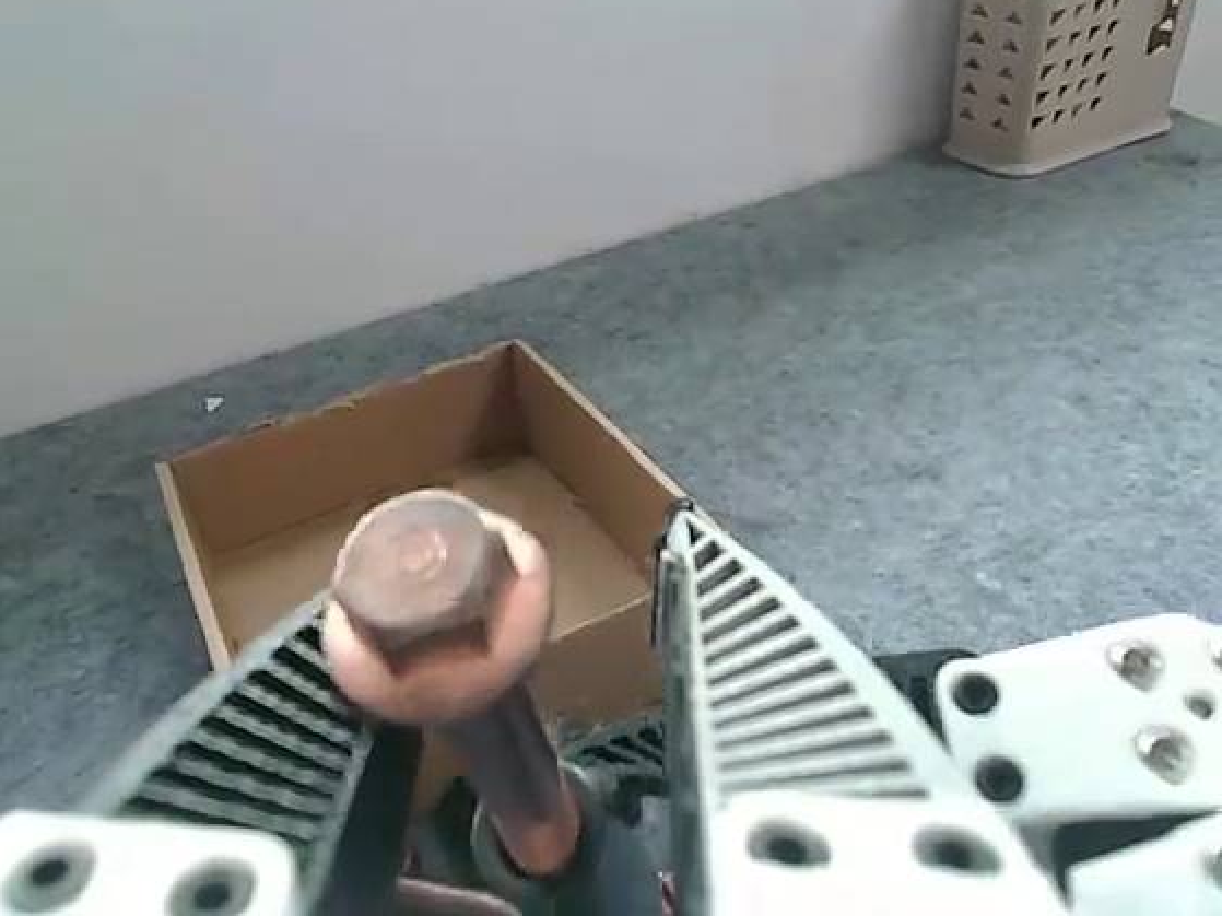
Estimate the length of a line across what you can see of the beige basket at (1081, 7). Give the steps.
Actual span ≈ 12.7 cm
Edges: (959, 6), (1190, 29)
Apparent span = sqrt((1190 - 959)^2 + (29 - 6)^2) = 232 px
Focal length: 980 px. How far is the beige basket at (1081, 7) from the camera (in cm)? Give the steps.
Depth = focal length * actual span / apparent span = 980 * 12.7 / 232 = 53.6 cm
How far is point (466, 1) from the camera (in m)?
0.470
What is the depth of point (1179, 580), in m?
0.338
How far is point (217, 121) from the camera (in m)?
0.449
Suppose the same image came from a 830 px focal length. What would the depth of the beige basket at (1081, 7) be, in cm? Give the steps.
Depth = focal length * actual span / apparent span = 830 * 12.7 / 232 = 45.4 cm
